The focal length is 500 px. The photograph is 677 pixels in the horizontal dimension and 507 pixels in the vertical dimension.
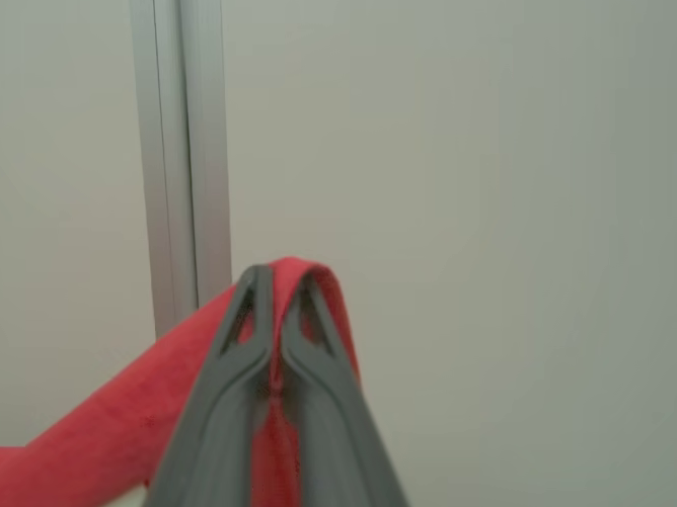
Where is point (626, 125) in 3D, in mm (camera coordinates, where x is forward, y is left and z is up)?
(382, -208, 93)

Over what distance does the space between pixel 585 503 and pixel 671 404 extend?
0.348ft

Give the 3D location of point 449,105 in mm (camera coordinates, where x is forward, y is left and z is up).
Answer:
(380, -81, 110)

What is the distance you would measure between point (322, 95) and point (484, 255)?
0.570 feet

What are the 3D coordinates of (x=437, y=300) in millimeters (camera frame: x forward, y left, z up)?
(398, -75, -36)

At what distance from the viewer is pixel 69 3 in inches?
14.56

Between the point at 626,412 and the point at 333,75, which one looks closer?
the point at 333,75

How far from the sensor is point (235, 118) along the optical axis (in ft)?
1.254

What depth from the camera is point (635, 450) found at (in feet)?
1.371

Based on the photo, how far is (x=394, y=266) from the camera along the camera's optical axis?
394 mm

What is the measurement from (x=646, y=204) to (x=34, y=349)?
505 mm

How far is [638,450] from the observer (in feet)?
1.370

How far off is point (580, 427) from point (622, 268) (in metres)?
0.131

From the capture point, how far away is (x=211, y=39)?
38.5 cm

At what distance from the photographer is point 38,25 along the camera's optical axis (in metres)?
0.372

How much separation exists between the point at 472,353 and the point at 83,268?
32.5cm

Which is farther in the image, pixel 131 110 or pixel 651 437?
pixel 651 437

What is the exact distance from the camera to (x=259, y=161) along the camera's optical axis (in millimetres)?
387

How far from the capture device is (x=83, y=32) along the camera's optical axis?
0.373m

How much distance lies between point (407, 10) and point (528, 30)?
0.088m

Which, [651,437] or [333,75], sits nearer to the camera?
[333,75]
